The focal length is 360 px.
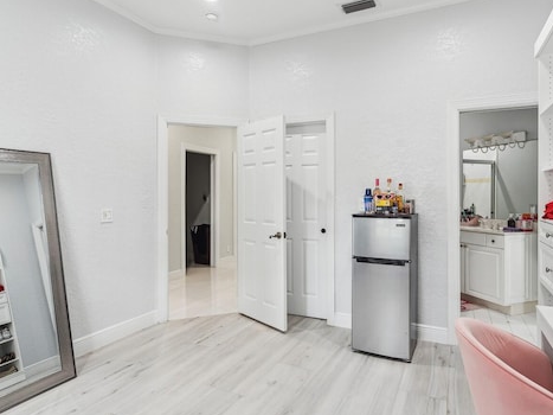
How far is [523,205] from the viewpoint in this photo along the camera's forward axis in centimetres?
408

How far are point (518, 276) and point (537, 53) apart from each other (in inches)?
98.8

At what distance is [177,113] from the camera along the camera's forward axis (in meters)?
3.57

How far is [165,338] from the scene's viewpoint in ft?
10.4

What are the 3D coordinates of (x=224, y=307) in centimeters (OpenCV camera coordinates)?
(-57, 111, 403)

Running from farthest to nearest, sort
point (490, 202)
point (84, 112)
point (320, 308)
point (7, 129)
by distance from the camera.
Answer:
point (490, 202), point (320, 308), point (84, 112), point (7, 129)

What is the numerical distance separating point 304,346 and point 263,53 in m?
2.88

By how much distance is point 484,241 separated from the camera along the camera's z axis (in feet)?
12.6

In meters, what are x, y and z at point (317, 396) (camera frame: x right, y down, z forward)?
(0.26, 1.18, 2.23)

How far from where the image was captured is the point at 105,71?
10.1 feet

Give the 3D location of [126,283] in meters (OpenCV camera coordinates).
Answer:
(-1.32, 0.68, 3.26)

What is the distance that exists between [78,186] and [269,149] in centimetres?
159

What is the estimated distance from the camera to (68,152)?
2.82 m

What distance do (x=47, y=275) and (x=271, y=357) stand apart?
170 centimetres

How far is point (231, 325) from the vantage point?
3.48 metres

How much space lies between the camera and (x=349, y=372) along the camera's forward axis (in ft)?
8.33

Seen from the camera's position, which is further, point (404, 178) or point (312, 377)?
point (404, 178)

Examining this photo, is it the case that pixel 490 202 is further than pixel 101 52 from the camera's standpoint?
Yes

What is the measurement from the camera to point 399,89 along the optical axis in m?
3.12

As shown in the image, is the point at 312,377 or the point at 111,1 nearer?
the point at 312,377

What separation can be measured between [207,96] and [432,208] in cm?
239

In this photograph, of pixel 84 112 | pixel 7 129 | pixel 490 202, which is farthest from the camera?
pixel 490 202

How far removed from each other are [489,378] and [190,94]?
3375mm
